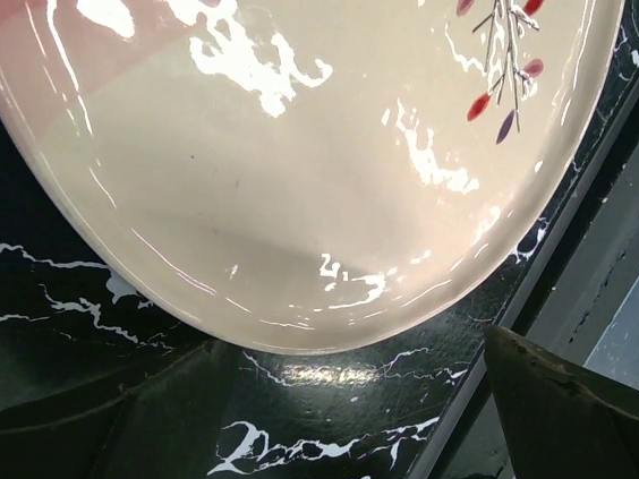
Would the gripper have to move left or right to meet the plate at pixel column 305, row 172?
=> Left
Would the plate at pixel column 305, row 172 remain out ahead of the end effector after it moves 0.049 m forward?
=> No
